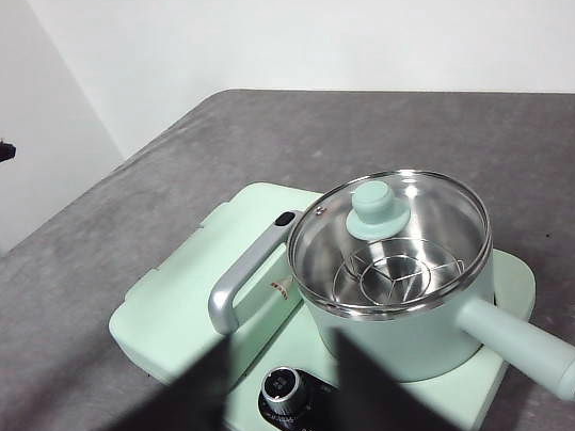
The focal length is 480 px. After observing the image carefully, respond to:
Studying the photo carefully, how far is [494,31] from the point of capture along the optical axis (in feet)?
2.32

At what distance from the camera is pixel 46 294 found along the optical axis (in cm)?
71.8

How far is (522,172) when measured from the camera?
0.60 m

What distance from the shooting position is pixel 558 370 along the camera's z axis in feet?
0.92

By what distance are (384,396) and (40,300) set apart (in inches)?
29.25

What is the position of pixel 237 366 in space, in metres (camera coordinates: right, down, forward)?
(-0.044, 0.133, 0.418)

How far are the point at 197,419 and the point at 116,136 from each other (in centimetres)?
167.6

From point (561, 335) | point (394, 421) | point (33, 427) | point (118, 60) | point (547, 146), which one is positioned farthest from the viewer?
point (118, 60)

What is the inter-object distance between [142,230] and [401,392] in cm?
72.9

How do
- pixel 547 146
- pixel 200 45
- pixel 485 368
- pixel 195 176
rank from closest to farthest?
pixel 485 368
pixel 547 146
pixel 195 176
pixel 200 45

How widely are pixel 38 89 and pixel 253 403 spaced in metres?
1.37

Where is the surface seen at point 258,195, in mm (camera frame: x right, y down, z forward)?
(-35, -24, 583)

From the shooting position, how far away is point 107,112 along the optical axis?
5.111 feet

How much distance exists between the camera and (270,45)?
0.97 m

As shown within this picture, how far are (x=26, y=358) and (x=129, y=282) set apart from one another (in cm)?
16.0

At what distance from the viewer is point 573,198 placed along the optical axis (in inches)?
21.20

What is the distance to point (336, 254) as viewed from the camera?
0.41m

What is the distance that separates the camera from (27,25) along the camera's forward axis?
4.528 feet

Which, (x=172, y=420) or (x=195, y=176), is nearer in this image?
(x=172, y=420)

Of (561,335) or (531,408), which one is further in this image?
(561,335)

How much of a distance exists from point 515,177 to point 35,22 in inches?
54.37

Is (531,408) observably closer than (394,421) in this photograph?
No

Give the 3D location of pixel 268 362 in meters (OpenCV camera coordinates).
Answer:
(-0.017, 0.132, 0.428)
